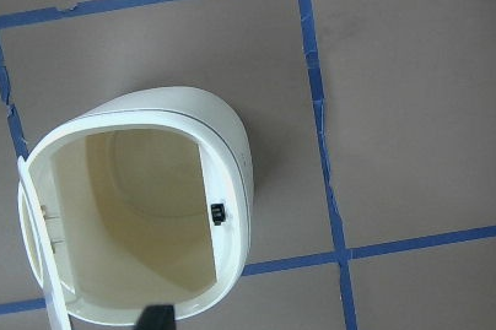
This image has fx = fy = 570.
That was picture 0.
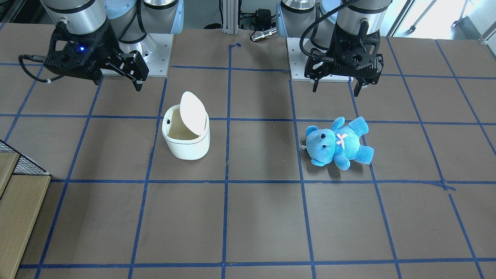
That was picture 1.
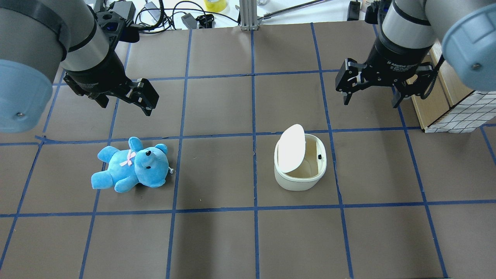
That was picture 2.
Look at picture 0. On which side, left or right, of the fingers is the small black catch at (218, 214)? Horizontally, the small black catch at (218, 214) is offset from the gripper to the left.
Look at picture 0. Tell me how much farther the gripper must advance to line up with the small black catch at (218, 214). The approach-axis offset between the TCP and the small black catch at (218, 214) is 16.4 cm.
